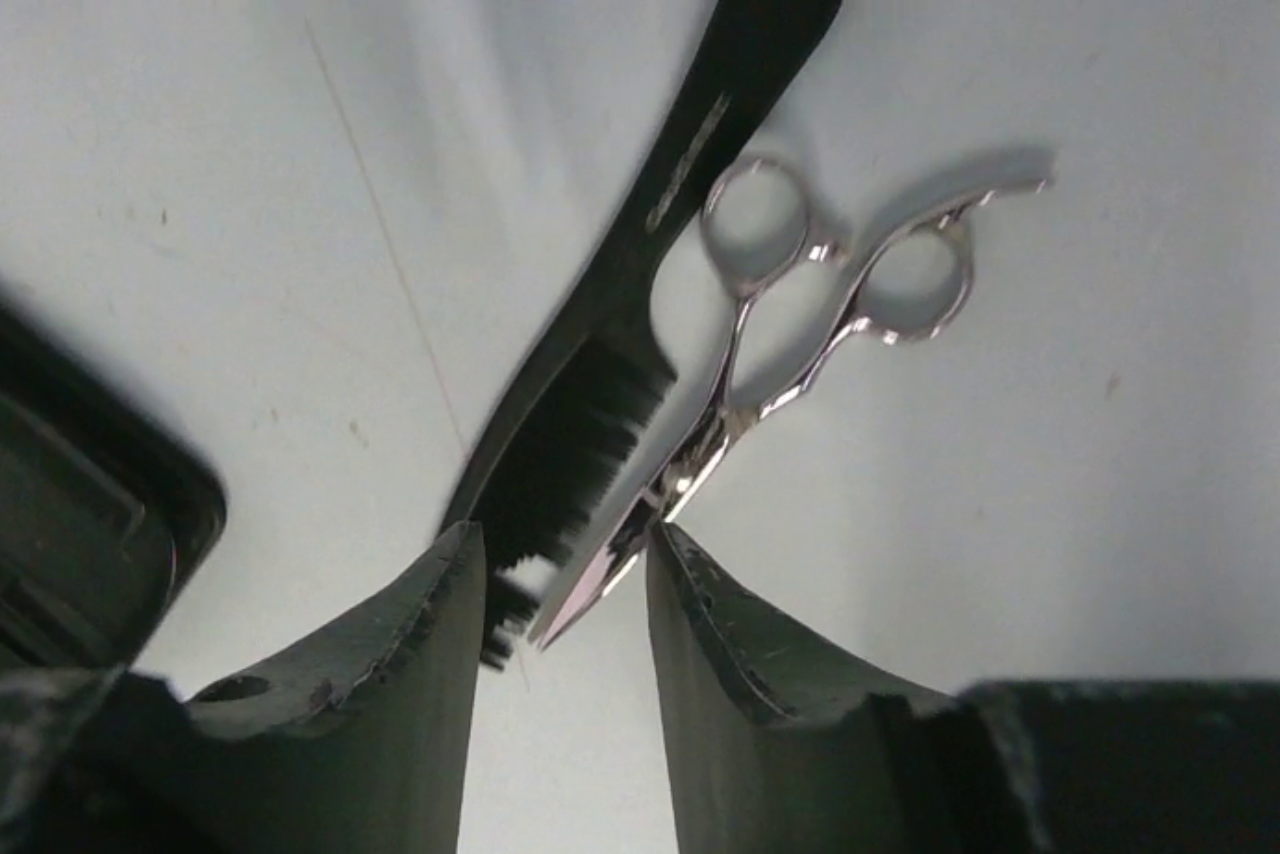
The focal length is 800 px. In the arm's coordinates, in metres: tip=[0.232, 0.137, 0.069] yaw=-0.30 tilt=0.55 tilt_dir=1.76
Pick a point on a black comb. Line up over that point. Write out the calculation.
Black comb: at (597, 375)
Spot straight below the gripper: (629, 430)
Gap right in the image ≈ -0.009 m
Gap up in the image ≈ 0.014 m
Image right, in the arm's axes = (cos(yaw), sin(yaw)) = (cos(-0.30), sin(-0.30)) = (0.955, -0.296)
Image up, in the arm's axes = (-sin(yaw), cos(yaw)) = (0.296, 0.955)
Move = gap right × image right + gap up × image up = -0.009 × (0.955, -0.296) + 0.014 × (0.296, 0.955) = (-0.004, 0.016) m
Target = tip + move = (0.232, 0.137) + (-0.004, 0.016) = (0.228, 0.153) m
Distance to move = √((-0.004)² + 0.016²) = 0.016 m
Already lined up (within 0.02 m)? 0.016 < 0.02, so yes
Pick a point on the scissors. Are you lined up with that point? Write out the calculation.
Scissors: at (749, 273)
Spot straight below the gripper: (629, 430)
Gap right in the image ≈ 0.026 m
Gap up in the image ≈ 0.041 m
Image right, in the arm's axes = (cos(yaw), sin(yaw)) = (cos(-0.30), sin(-0.30)) = (0.955, -0.296)
Image up, in the arm's axes = (-sin(yaw), cos(yaw)) = (0.296, 0.955)
Move = gap right × image right + gap up × image up = 0.026 × (0.955, -0.296) + 0.041 × (0.296, 0.955) = (0.037, 0.031) m
Target = tip + move = (0.232, 0.137) + (0.037, 0.031) = (0.269, 0.168) m
Distance to move = √(0.037² + 0.031²) = 0.048 m
Lined up (within 0.02 m)? 0.048 ≥ 0.02, so no
